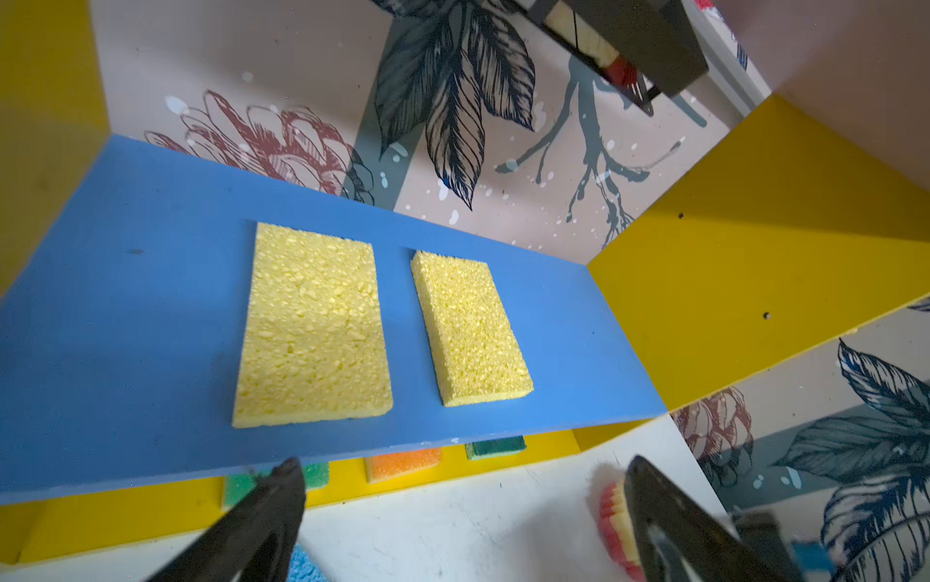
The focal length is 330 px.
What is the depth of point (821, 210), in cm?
27.9
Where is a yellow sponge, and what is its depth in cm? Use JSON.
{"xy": [315, 356], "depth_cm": 18.0}
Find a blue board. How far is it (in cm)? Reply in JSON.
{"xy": [124, 306], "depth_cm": 16.2}
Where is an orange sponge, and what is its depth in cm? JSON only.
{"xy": [385, 467], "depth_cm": 28.7}
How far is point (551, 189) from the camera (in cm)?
62.8
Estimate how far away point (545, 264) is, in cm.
41.3
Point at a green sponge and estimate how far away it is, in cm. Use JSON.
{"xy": [482, 451], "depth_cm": 34.6}
